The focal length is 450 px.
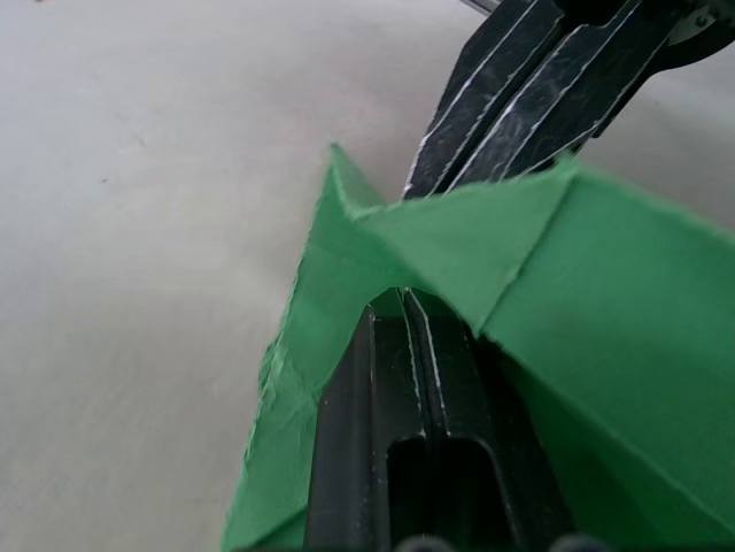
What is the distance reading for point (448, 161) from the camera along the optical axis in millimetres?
85

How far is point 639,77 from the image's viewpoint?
81 mm

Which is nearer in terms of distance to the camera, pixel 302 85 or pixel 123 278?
pixel 123 278

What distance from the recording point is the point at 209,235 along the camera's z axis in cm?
11.8

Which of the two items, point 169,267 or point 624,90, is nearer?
point 624,90

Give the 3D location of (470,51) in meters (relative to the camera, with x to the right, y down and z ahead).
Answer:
(0.020, -0.043, 0.087)

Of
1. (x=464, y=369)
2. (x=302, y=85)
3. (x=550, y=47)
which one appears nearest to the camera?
(x=464, y=369)

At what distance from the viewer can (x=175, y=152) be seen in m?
0.133

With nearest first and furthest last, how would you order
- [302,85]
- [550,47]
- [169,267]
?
[550,47] < [169,267] < [302,85]

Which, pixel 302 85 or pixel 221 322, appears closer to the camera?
pixel 221 322

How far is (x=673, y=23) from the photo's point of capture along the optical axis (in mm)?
82

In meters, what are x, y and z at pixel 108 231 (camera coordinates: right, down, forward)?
(-0.066, -0.011, 0.115)

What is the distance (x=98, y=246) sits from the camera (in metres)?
0.112

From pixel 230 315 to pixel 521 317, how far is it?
0.232 feet

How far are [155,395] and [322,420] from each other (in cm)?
5.0

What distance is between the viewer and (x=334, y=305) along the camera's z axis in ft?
0.331

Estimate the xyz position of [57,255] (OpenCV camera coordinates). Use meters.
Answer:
(-0.075, -0.005, 0.109)

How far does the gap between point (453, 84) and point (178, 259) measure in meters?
0.076

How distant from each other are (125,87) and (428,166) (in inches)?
4.47

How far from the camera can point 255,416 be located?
0.299 feet

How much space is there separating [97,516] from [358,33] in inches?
7.11

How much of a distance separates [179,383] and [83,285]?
0.115 ft

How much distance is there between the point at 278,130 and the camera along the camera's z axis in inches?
5.68
